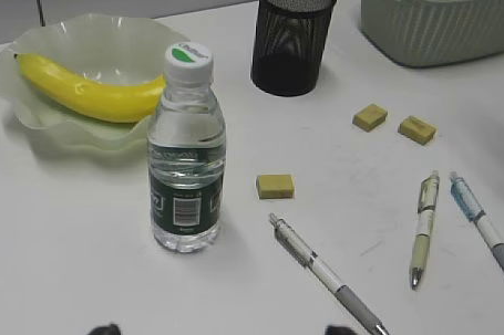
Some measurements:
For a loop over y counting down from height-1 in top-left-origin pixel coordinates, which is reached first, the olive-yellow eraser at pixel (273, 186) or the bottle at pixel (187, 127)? the olive-yellow eraser
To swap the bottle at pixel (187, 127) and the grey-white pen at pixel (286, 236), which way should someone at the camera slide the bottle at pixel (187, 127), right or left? right
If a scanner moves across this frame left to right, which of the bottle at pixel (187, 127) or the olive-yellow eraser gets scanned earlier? the bottle
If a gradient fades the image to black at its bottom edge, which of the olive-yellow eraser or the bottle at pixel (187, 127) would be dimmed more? the olive-yellow eraser
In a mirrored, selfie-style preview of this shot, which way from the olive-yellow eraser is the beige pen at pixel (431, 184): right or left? left
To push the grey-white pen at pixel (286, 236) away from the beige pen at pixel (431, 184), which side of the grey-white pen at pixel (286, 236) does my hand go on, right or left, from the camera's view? right
